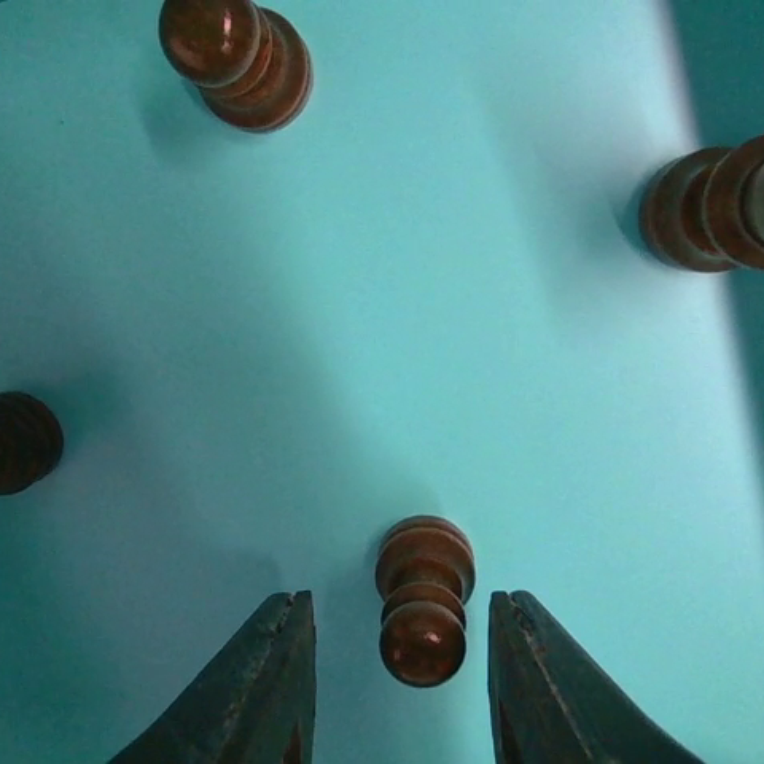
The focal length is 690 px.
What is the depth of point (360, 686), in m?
0.116
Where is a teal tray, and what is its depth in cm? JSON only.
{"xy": [602, 478], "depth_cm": 10.6}
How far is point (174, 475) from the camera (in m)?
0.111
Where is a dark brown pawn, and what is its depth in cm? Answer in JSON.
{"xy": [422, 613], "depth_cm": 8.7}
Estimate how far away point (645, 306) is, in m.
0.101
